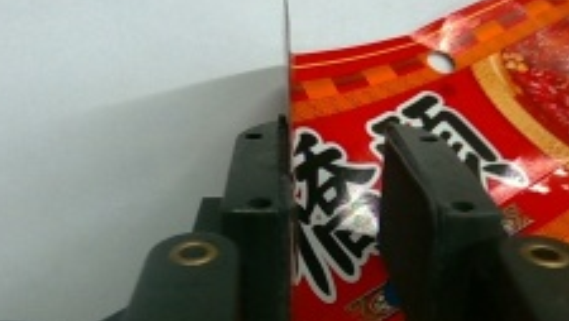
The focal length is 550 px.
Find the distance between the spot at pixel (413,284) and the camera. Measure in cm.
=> 8.4 centimetres from the camera.
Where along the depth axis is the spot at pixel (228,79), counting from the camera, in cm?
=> The spot at pixel (228,79) sits about 12.9 centimetres away.
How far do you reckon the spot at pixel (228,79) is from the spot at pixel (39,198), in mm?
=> The distance is about 49 millimetres.
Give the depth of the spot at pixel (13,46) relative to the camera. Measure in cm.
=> 11.9 centimetres.
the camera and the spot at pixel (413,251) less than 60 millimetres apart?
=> no
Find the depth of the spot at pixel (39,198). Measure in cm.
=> It's 10.3 centimetres away.
